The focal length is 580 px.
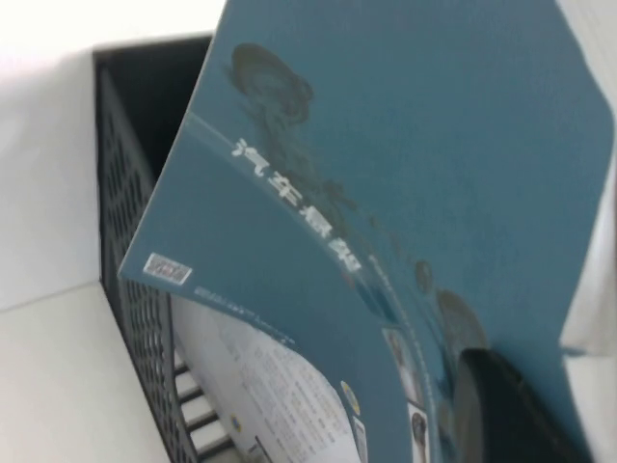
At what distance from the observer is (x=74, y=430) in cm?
43.3

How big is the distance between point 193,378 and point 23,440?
0.13 metres

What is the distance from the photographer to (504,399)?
0.09m

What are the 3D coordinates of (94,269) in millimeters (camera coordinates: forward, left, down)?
(486, 174, 25)

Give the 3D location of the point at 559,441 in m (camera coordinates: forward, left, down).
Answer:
(0.075, -0.033, 0.026)

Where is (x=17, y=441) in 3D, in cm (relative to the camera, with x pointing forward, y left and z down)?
(41.9, 20.5, 14.5)

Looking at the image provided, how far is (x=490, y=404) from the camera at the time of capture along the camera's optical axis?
8.5cm

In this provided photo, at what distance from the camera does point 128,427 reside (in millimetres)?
443

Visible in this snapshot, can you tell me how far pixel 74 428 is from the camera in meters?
0.43

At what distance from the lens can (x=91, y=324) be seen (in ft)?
1.56

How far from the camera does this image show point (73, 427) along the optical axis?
17.09 inches

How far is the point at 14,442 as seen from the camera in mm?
419

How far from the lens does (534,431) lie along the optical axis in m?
0.08
